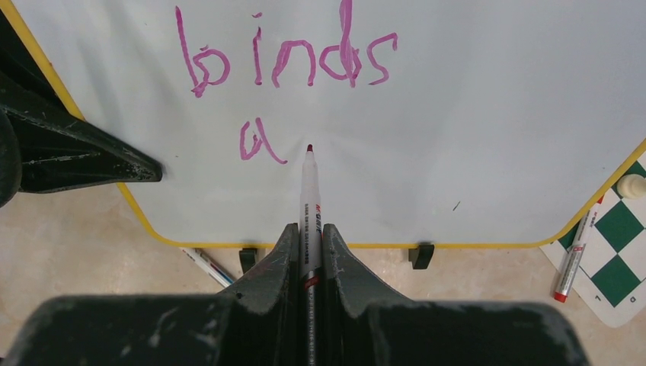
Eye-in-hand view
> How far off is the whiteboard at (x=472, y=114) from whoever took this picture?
7.5 inches.
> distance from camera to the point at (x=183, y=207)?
9.8 inches.
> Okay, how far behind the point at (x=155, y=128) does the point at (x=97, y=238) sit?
4.2 inches.
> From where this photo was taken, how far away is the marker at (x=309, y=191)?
6.3 inches.
